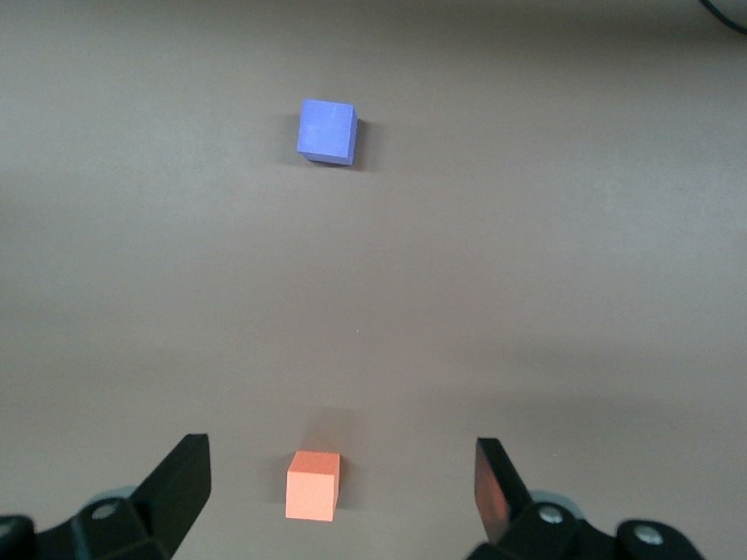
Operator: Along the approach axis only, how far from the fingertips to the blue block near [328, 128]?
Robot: Estimated 37 centimeters.
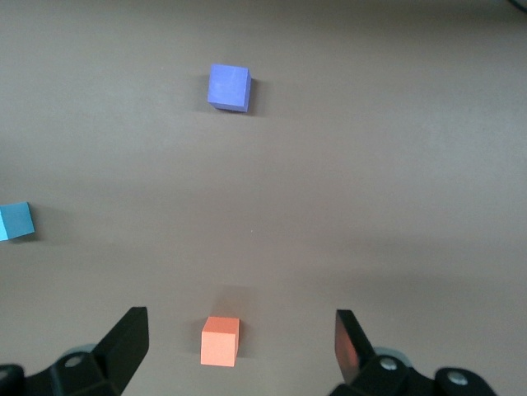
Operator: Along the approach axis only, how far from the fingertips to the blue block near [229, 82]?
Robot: Estimated 36 centimeters.
